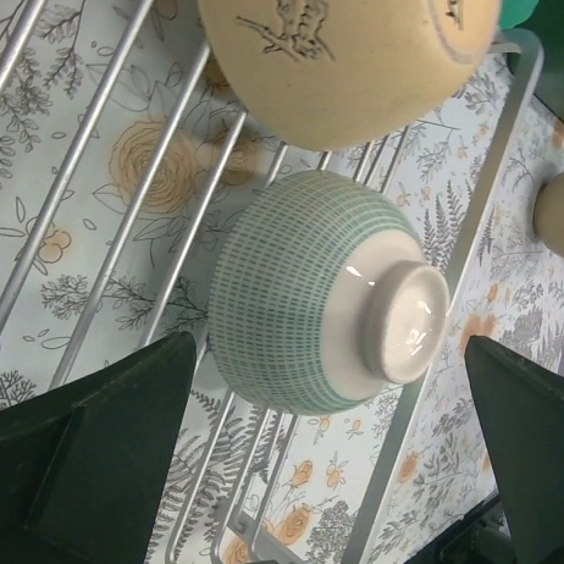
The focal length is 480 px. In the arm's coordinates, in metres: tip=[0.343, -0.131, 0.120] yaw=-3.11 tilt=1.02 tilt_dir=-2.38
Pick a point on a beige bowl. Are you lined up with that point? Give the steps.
Beige bowl: pixel (343, 56)
Where the gripper would land if lowered vertically: (304, 336)
Gap right in the picture ≈ 0.017 m
Gap up in the picture ≈ 0.086 m
Picture right, in the arm's axes = (cos(yaw), sin(yaw)) = (cos(-3.11), sin(-3.11)) = (-1.000, -0.032)
Picture up, in the arm's axes = (-sin(yaw), cos(yaw)) = (0.032, -1.000)
Move = gap right × picture right + gap up × picture up = 0.017 × (-1.000, -0.032) + 0.086 × (0.032, -1.000) = (-0.014, -0.087) m
New position = tip + move = (0.343, -0.131) + (-0.014, -0.087) = (0.329, -0.218) m
Distance to move = √((-0.014)² + (-0.087)²) = 0.088 m
Lined up (within 0.02 m)? 0.088 ≥ 0.02, so no
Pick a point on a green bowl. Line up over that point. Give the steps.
Green bowl: pixel (319, 313)
Where the gripper would land if lowered vertically: (304, 336)
Gap right in the picture ≈ 0.005 m
Gap up in the picture ≈ 0.007 m
Picture right, in the arm's axes = (cos(yaw), sin(yaw)) = (cos(-3.11), sin(-3.11)) = (-1.000, -0.032)
Picture up, in the arm's axes = (-sin(yaw), cos(yaw)) = (0.032, -1.000)
Move = gap right × picture right + gap up × picture up = 0.005 × (-1.000, -0.032) + 0.007 × (0.032, -1.000) = (-0.005, -0.007) m
New position = tip + move = (0.343, -0.131) + (-0.005, -0.007) = (0.338, -0.138) m
Distance to move = √((-0.005)² + (-0.007)²) = 0.009 m
Lined up before moving (within 0.02 m)? 0.009 < 0.02, so yes
